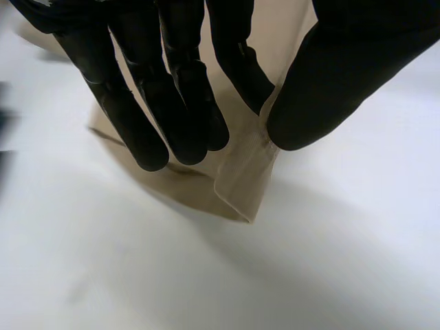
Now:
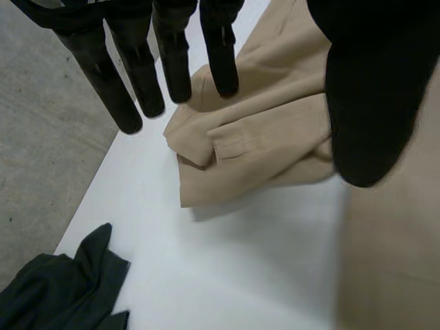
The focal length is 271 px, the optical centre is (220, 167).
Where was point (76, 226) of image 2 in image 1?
out of view
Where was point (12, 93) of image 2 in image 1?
out of view
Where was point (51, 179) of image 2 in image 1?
out of view
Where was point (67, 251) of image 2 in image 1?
out of view
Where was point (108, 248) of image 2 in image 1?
out of view
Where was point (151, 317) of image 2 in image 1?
[22, 156]
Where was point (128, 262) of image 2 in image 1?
[8, 116]
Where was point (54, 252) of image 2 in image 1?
out of view
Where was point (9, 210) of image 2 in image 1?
out of view
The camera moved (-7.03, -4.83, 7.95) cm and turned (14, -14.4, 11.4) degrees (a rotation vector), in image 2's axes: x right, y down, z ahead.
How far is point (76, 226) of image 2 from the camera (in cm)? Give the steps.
Same point in image 1: out of view, so can't triangulate
Depth by eye: about 54.2 cm
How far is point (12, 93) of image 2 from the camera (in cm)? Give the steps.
Same point in image 1: out of view, so can't triangulate
Depth by eye: about 51.2 cm
